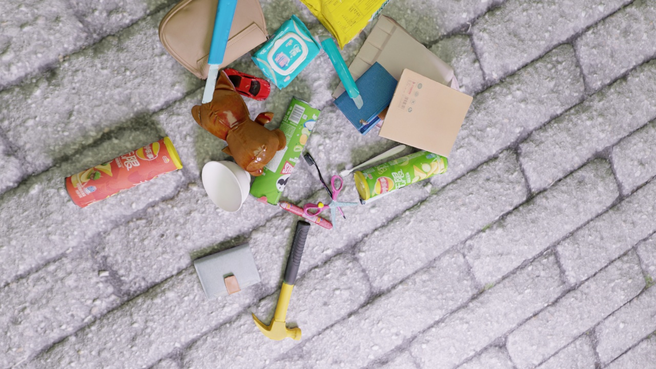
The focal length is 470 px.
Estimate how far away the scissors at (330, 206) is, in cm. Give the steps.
Opposite edges: (341, 176), (303, 216)
Real span across the view ≈ 12.7 cm
Apparent span = √((341 - 303)² + (216 - 176)²) = 55 px
Distance from the camera = focal length × real span / apparent span = 470 × 12.7 / 55 = 108.5 cm
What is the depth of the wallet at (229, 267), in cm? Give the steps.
Opposite edges: (199, 281), (255, 262)
Real span across the view ≈ 13.3 cm
Apparent span = √((255 - 199)² + (281 - 262)²) = 59 px
Distance from the camera = focal length × real span / apparent span = 470 × 13.3 / 59 = 105.9 cm
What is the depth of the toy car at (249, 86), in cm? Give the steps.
Opposite edges: (223, 71), (270, 87)
Real span across the view ≈ 10.5 cm
Apparent span = √((270 - 223)² + (87 - 71)²) = 50 px
Distance from the camera = focal length × real span / apparent span = 470 × 10.5 / 50 = 98.7 cm
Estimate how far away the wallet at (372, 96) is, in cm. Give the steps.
Opposite edges: (347, 118), (393, 76)
Real span across the view ≈ 13.5 cm
Apparent span = √((393 - 347)² + (118 - 76)²) = 62 px
Distance from the camera = focal length × real span / apparent span = 470 × 13.5 / 62 = 102.3 cm
